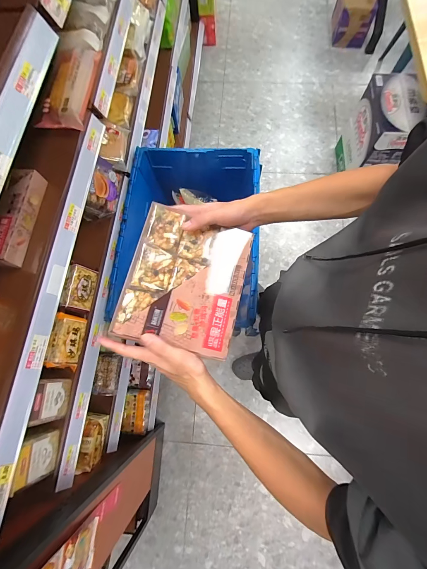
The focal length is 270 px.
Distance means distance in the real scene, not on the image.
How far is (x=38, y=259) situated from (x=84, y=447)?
598 mm

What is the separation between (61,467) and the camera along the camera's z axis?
64.9cm

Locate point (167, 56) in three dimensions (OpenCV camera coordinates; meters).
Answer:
(-0.229, -1.131, 1.320)

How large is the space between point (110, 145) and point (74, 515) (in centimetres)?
97.8

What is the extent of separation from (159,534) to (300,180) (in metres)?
2.137

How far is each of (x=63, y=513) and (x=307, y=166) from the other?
203.6 centimetres

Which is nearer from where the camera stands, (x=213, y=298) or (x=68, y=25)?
(x=213, y=298)

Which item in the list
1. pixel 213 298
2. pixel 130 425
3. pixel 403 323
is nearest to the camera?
pixel 403 323

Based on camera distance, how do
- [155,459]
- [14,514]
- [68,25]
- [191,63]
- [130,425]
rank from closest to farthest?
[14,514] < [68,25] < [130,425] < [155,459] < [191,63]

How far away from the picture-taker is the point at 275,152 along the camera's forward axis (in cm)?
183.1

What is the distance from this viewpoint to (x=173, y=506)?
1277 millimetres

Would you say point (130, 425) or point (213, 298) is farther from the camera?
point (130, 425)

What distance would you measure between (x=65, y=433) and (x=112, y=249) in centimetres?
50.9

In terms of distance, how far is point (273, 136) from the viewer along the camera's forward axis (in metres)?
1.879

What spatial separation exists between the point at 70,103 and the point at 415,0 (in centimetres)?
145.3

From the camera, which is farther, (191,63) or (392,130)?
(191,63)

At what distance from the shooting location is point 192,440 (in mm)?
1354

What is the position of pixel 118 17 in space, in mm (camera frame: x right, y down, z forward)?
(-267, -754, 750)

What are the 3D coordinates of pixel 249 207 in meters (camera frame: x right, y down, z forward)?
(0.058, -0.122, 0.423)

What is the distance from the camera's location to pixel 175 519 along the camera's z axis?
1255mm

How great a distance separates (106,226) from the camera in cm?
83.5

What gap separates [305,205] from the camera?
1.419ft

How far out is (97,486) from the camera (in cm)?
68.2
